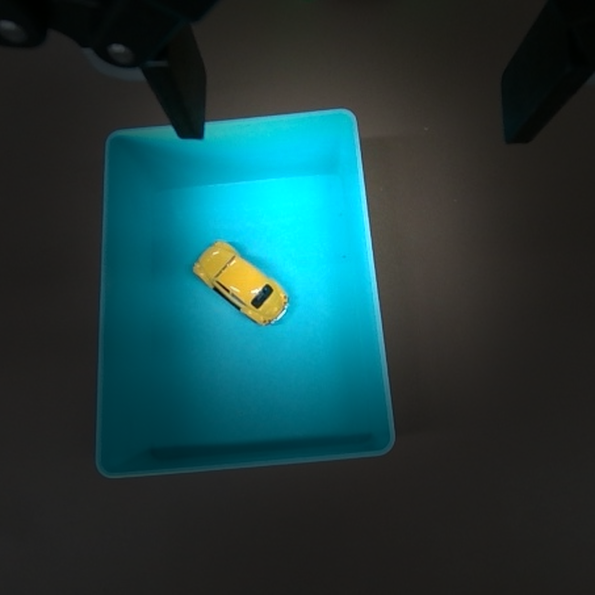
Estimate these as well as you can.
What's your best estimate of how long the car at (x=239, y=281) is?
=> 0.106 m
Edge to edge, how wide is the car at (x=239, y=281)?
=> 0.042 m
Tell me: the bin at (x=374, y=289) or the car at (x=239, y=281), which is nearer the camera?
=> The bin
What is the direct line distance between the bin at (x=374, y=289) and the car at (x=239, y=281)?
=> 0.148 m
